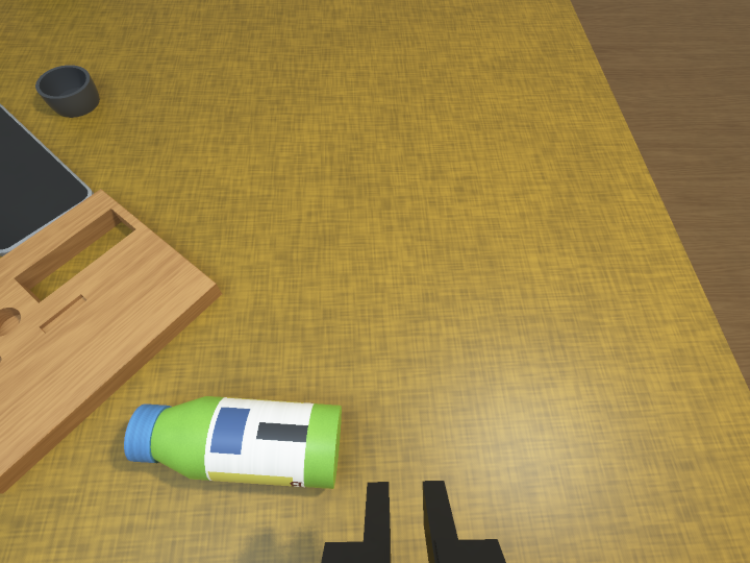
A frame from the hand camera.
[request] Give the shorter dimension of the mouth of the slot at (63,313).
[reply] 0.7 cm
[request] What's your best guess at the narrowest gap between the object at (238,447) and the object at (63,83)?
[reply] 27.8 cm
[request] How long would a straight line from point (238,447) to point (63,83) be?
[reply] 37.0 cm
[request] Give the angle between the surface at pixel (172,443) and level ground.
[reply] 30 degrees
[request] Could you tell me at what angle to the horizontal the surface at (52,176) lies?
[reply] 0 degrees
